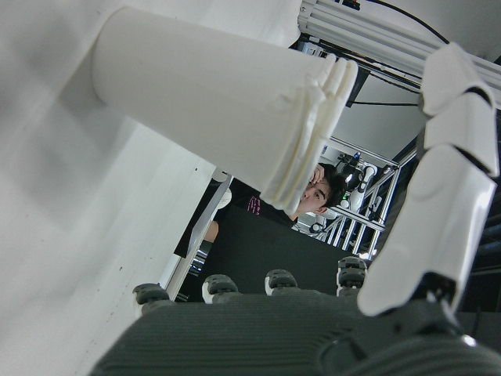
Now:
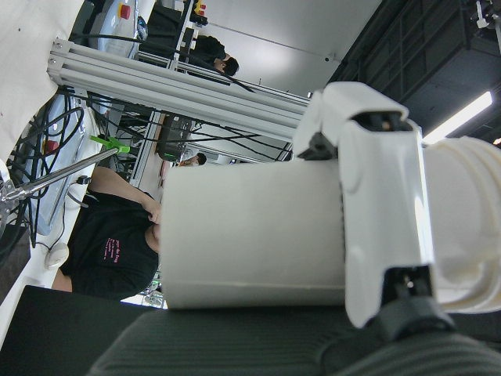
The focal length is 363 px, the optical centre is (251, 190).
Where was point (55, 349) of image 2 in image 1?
[251, 262]
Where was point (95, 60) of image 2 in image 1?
[333, 11]
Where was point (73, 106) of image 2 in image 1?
hidden
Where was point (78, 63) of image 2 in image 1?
[321, 12]
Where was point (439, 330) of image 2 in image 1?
on the gripper
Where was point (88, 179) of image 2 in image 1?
hidden
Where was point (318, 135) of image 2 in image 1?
on the gripper
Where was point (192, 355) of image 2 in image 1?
on the gripper
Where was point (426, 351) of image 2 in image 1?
on the gripper
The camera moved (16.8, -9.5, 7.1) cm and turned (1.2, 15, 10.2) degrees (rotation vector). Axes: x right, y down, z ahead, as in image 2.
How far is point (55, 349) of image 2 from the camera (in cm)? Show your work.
Match in image 1: (251, 262)
Lens distortion: small
Without the rotation = (251, 262) rotated by (-1.2, -15, -10.2) degrees = (168, 280)
Shift in x = 168 - 55 = 113 px
Pixels from centre = 168 - 251 = -83 px
Depth = (focal length * move right - pixels from centre * move ahead) / shift = (363 * 16.8 - (-83) * 7.1) / 113 = (6098.4 - (-589.3)) / 113 = 6687.7 / 113 = 59.2 cm
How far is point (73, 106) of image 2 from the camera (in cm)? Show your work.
Match in image 1: hidden, so can't triangulate
Estimated depth: about 73.9 cm
